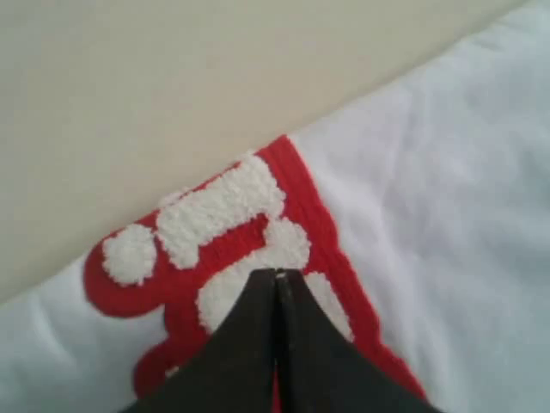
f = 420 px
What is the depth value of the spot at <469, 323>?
It's about 16.6 cm away.
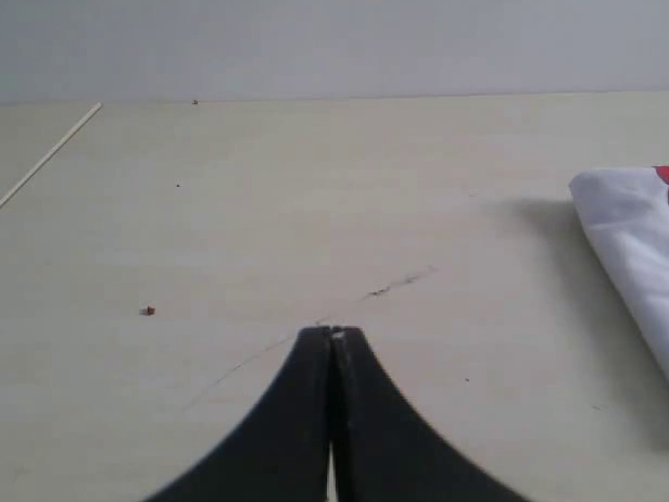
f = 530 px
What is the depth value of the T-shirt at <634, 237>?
It's about 38.0 cm away.
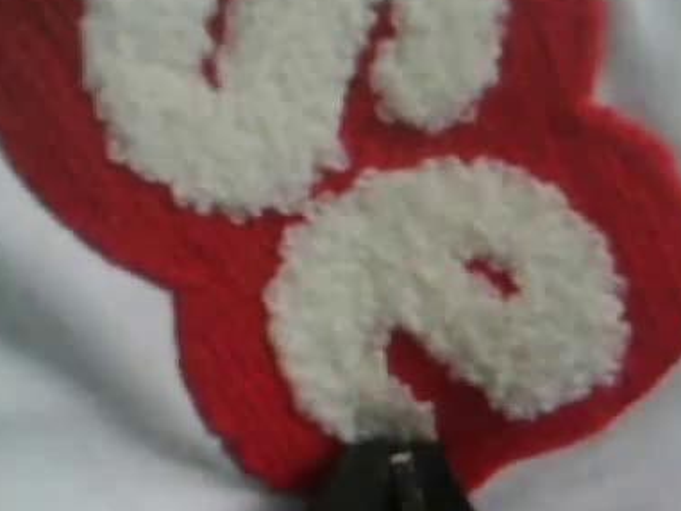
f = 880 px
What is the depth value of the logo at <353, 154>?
It's about 10.0 cm away.
